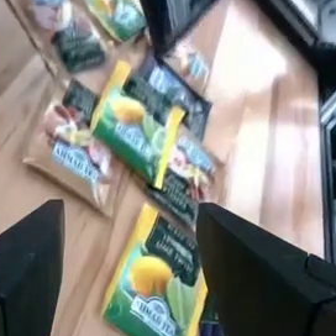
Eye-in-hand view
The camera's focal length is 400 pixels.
Give me the depth of the spot at pixel <129, 20>.
Answer:
Approximately 32.2 centimeters
Give me the depth of the spot at pixel <62, 55>.
Answer:
Approximately 25.5 centimeters
Give me the depth of the spot at pixel <129, 235>.
Answer:
Approximately 24.0 centimeters
